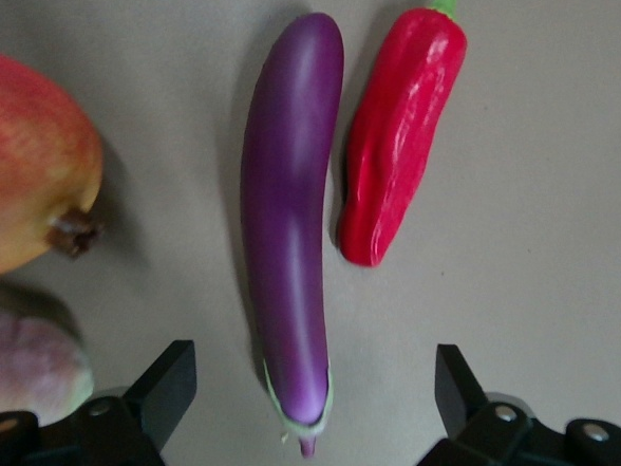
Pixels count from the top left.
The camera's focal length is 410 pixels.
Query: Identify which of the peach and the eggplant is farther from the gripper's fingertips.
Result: The peach
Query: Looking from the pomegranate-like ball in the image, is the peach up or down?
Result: Down
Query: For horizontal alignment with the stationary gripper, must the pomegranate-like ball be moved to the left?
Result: No
